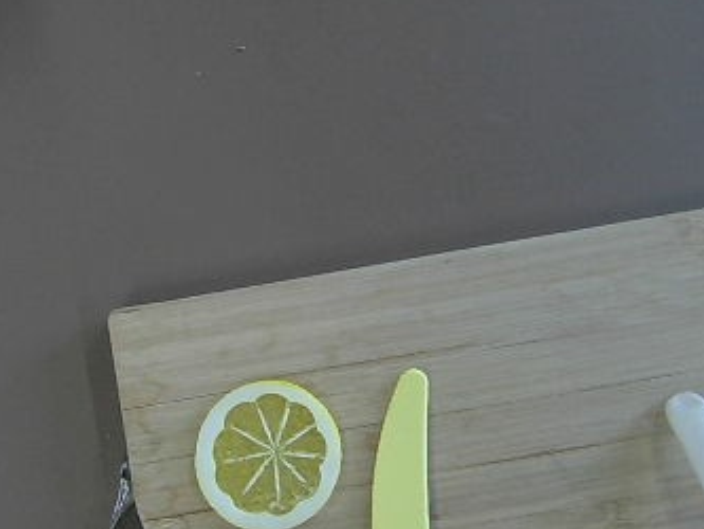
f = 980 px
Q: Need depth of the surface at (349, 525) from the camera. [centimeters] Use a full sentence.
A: Along the camera's viewing axis, the surface at (349, 525) is 38.4 centimetres out.
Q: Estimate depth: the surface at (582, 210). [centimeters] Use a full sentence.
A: In this image, the depth of the surface at (582, 210) is roughly 42.2 centimetres.
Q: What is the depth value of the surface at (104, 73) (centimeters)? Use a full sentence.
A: The camera's distance to the surface at (104, 73) comes out to 40.6 centimetres.
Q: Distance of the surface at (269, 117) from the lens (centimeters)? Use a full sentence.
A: The photo places the surface at (269, 117) at a depth of 41.2 centimetres.
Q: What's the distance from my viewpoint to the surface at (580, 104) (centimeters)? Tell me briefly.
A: The surface at (580, 104) is at a depth of 42.6 centimetres.
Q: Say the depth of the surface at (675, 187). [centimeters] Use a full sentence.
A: The camera sees the surface at (675, 187) at a depth of 42.7 centimetres.
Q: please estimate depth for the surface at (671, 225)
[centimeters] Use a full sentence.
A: The camera's distance to the surface at (671, 225) comes out to 41.0 centimetres.
